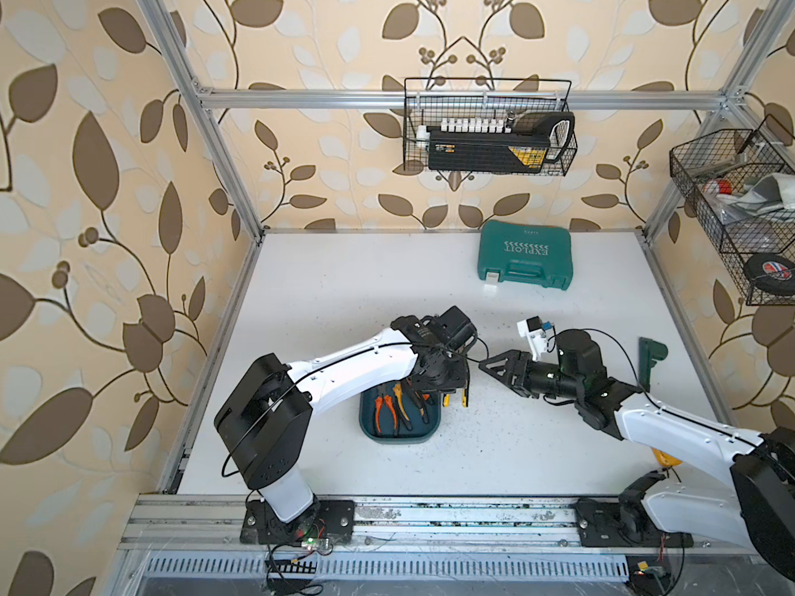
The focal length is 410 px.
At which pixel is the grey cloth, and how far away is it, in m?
(776, 192), 0.651 m
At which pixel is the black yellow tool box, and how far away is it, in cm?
(524, 149), 85.3 cm
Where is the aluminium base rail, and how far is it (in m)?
(387, 527), 0.762 m
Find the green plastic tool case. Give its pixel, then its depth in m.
(508, 251), 1.122 m
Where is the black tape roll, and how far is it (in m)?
(775, 275), 0.733 m
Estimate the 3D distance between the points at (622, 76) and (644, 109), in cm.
11.6
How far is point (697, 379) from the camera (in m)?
0.950
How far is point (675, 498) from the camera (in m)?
0.590
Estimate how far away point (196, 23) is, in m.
0.839
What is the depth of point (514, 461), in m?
0.835
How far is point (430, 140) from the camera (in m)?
0.843
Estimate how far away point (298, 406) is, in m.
0.446
